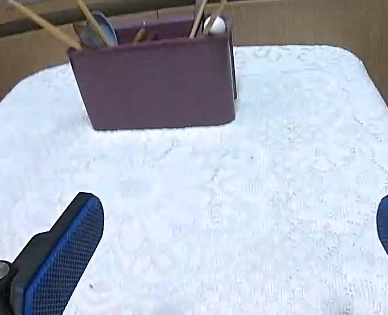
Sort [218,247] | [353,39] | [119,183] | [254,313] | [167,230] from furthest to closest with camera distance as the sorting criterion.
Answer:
[353,39]
[119,183]
[167,230]
[218,247]
[254,313]

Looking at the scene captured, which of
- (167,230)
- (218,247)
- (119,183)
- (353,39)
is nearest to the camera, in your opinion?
(218,247)

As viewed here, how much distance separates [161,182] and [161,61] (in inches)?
4.85

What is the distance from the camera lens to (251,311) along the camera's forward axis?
0.693 ft

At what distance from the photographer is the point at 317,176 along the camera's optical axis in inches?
11.74

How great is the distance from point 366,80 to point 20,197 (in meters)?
0.446

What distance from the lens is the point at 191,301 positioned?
0.225m

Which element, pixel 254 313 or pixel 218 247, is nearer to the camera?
pixel 254 313

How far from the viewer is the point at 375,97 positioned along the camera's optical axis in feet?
1.237

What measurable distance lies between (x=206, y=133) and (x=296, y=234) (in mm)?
167

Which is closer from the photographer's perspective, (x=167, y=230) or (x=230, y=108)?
(x=167, y=230)

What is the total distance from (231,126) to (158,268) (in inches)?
7.52

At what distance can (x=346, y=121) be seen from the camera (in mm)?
352

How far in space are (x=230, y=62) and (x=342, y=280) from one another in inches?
9.50

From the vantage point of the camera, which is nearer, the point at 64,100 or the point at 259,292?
the point at 259,292

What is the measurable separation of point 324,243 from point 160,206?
0.458 feet

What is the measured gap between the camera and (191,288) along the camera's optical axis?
0.234 meters

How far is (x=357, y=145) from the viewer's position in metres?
0.319

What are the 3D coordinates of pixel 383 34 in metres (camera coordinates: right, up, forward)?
(0.304, 0.192, 0.481)

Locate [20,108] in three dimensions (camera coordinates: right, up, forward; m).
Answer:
(-0.284, 0.068, 0.519)

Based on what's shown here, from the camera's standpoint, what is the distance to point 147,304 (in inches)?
8.98

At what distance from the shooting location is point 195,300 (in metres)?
0.225

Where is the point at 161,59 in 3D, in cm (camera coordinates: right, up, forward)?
(-3.4, 10.0, 35.0)
